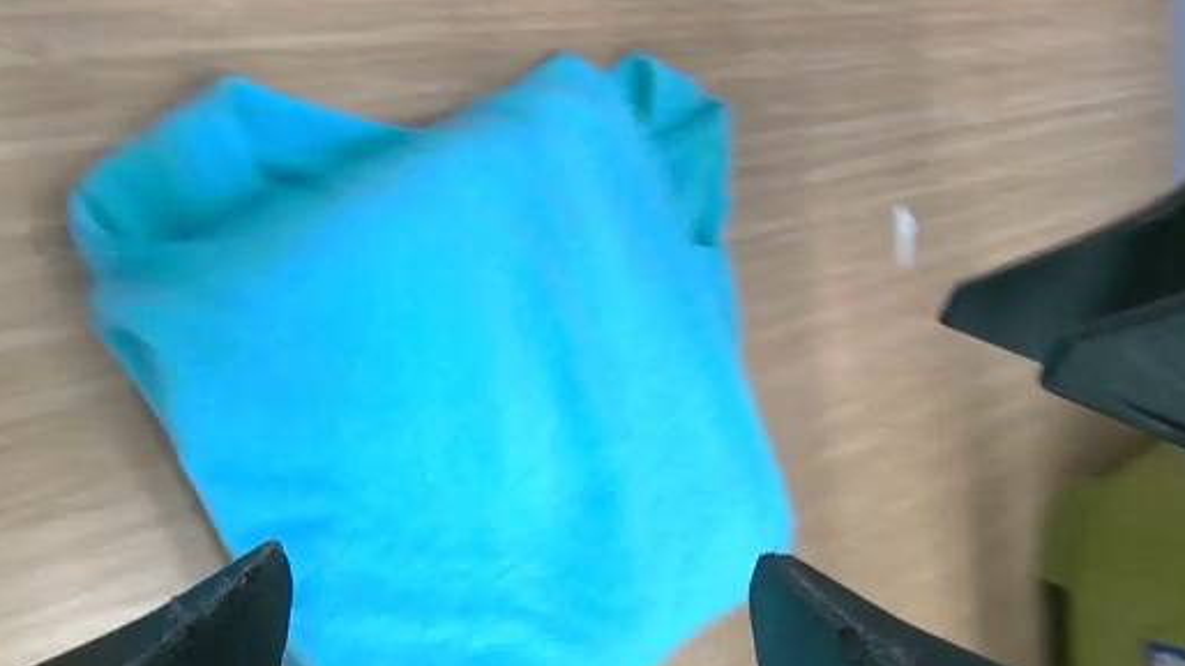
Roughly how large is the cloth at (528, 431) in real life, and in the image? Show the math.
Actual size: about 20.1 cm
Edge pixels: (354, 115), (656, 664)
Size in the image = sqrt((656 - 354)^2 + (664 - 115)^2) = 627 px
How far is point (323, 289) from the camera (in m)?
0.242
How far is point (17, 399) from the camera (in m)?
0.230
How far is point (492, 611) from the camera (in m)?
0.273
